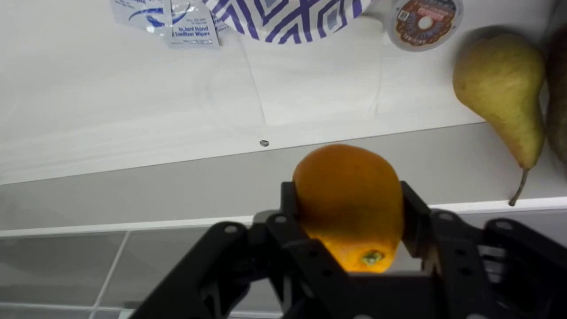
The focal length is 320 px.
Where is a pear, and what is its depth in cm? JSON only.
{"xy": [500, 75], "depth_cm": 25.0}
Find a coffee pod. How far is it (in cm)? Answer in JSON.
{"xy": [425, 22], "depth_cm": 22.8}
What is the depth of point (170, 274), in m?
0.095
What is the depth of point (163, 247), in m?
0.600
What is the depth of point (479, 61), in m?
0.258
